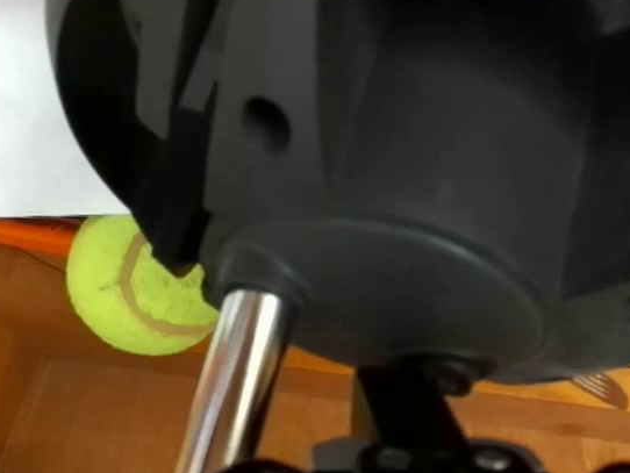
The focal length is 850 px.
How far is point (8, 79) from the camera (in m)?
0.276
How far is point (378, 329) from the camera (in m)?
0.162
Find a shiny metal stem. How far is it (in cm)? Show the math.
Location: (245, 352)
Endpoints: (198, 384), (267, 404)
Span in pixels = √((267 - 198)² + (404 - 384)²) = 72 px
Physical span ≈ 1.3 cm
Distance = focal length · physical span / span in pixels = 850 · 1.3 / 72 = 15.3 cm
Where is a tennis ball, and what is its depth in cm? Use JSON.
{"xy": [142, 308], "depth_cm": 30.1}
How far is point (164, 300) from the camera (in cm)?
30.0
